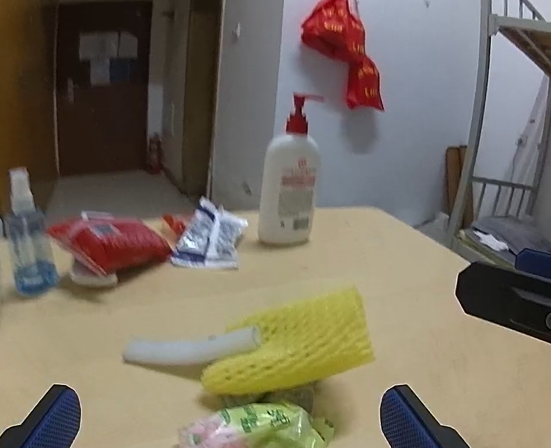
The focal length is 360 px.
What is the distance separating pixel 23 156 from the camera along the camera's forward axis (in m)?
1.754

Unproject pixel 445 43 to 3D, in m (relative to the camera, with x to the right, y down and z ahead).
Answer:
(1.134, -1.216, 1.959)

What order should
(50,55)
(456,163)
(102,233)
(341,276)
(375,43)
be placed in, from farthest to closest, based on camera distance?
(50,55), (456,163), (375,43), (341,276), (102,233)

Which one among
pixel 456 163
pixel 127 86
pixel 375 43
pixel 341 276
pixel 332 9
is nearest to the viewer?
pixel 341 276

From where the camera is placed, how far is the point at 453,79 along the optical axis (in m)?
2.089

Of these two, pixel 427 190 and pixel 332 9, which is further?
pixel 427 190

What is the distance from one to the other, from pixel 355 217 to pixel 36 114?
2571 millimetres

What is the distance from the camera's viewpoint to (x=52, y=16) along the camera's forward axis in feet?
8.481

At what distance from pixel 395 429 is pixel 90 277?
0.314 metres

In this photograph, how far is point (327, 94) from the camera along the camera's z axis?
67.60 inches

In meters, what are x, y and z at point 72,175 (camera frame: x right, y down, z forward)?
(-2.247, -0.619, 3.562)

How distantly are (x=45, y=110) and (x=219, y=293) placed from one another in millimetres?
3228

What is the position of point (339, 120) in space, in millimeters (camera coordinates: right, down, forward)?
(336, -543, 1804)

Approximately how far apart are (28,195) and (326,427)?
0.321m

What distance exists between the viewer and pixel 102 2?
3050 millimetres

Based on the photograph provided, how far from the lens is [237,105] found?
2.024 metres

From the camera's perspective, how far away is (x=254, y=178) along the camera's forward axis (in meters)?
1.885

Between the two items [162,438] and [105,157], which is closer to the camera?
[162,438]

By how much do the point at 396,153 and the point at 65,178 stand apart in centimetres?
337.3

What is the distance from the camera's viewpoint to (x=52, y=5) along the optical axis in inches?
99.27

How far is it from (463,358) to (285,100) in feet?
4.986

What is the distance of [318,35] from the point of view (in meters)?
1.487

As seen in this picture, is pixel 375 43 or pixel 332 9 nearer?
pixel 332 9
